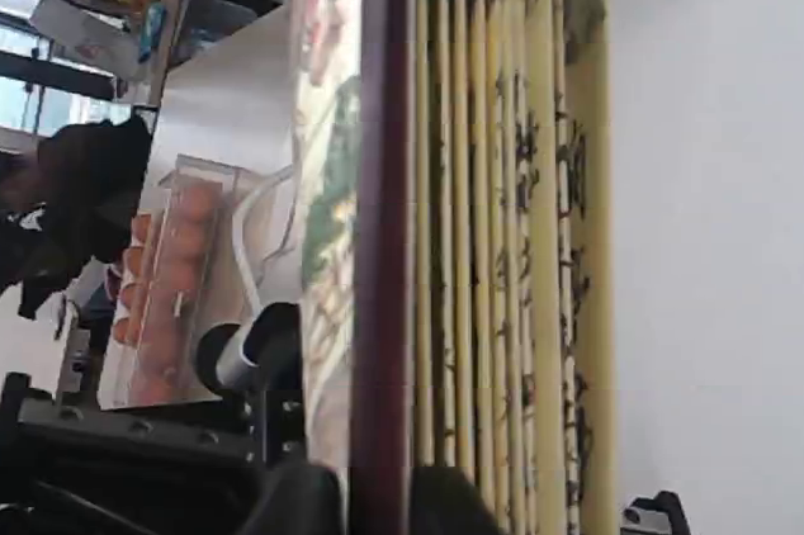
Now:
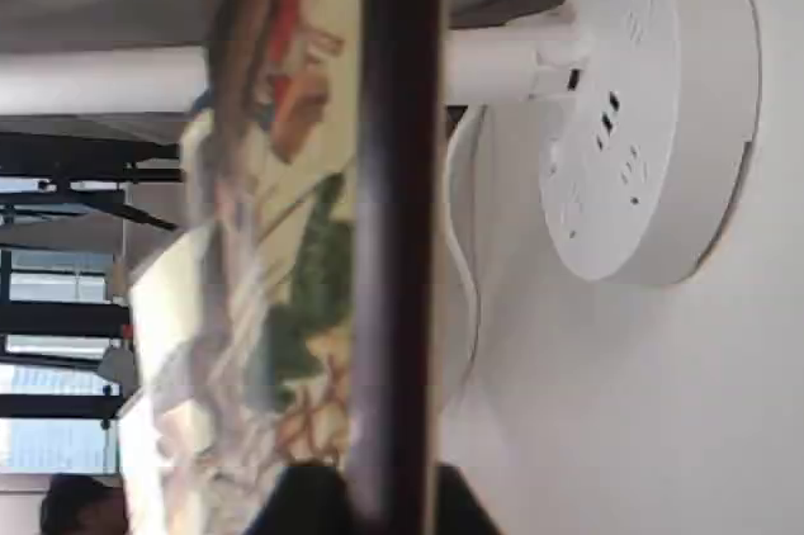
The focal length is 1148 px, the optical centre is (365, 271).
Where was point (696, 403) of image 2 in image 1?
[730, 86]
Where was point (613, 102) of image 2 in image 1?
out of view
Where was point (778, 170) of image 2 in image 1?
out of view
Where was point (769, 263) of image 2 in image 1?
out of view
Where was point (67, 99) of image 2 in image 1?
out of view
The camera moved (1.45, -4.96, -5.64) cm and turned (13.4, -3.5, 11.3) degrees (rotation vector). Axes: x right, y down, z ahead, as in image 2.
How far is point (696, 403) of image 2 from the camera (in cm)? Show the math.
Same point in image 1: (730, 86)
Lens distortion: small
Without the rotation = (730, 86) rotated by (-13.4, 3.5, -11.3) degrees = (784, 278)
Shift in y = 278 - 403 = -125 px
Pixels from centre = 278 - 271 = 7 px
Depth = (focal length * move down - pixels from centre * move ahead) / shift = (1148 * (-4.96) - 7 * (-5.64)) / (-125) = (-5694.08 - (-39.48)) / (-125) = -5654.6 / (-125) = 45.2 cm
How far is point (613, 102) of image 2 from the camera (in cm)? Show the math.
Same point in image 1: out of view, so can't triangulate
Depth: about 47.5 cm
